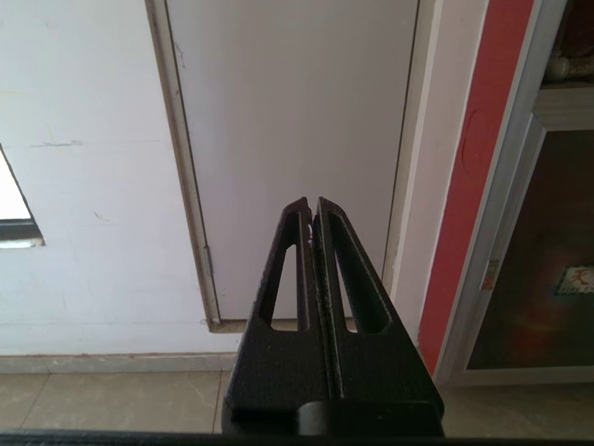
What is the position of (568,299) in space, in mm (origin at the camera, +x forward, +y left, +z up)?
(997, -654, -185)

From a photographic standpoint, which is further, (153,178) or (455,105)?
(153,178)

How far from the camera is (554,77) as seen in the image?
769 mm

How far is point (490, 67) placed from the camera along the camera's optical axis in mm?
792

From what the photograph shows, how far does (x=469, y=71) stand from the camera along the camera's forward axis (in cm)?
86.2

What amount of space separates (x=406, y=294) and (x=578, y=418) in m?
0.62

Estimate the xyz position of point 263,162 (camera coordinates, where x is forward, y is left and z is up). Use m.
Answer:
(1.021, 0.086, 0.152)

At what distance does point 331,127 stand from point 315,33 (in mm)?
210

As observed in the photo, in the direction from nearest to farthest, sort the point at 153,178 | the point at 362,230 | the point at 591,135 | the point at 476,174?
the point at 591,135 < the point at 476,174 < the point at 153,178 < the point at 362,230

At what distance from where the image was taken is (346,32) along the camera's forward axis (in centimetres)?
85.7

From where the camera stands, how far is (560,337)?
108.1 cm

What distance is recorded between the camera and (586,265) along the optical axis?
93.5 centimetres

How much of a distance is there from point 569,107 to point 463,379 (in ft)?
2.55

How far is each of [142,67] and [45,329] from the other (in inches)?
38.56

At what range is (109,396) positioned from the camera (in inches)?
51.97

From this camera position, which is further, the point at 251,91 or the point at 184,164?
the point at 184,164

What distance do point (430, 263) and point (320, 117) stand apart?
51.3cm

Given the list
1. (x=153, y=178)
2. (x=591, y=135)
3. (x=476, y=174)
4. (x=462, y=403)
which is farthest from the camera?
(x=462, y=403)

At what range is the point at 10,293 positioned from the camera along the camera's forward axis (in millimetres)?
1221

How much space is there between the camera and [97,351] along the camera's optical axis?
1.37 metres

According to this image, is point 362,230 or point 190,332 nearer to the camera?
point 362,230

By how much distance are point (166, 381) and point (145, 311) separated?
0.28 m

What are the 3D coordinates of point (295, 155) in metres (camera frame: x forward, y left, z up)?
(1.011, 0.005, 0.167)
